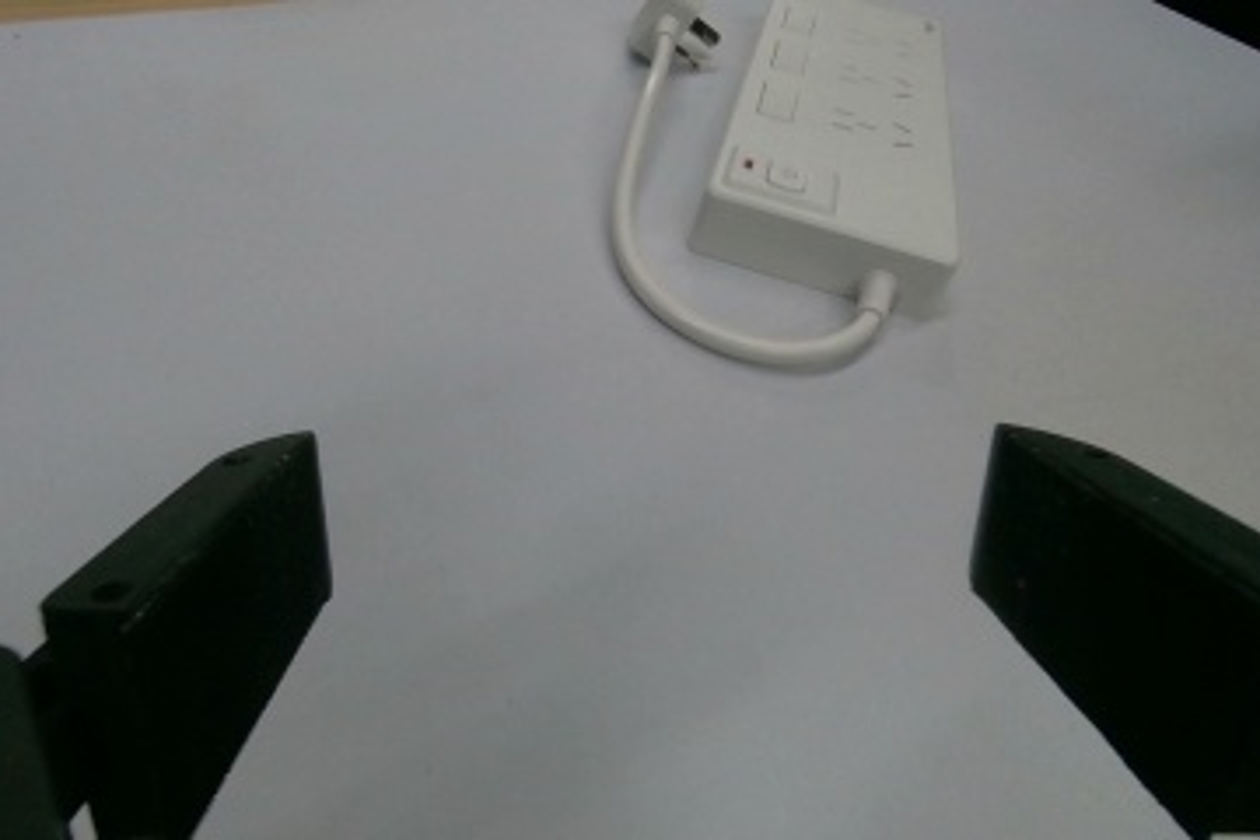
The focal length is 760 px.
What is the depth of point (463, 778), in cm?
14.8
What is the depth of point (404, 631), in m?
0.166
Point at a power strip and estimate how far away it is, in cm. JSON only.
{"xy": [831, 201], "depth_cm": 25.5}
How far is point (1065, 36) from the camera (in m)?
0.462
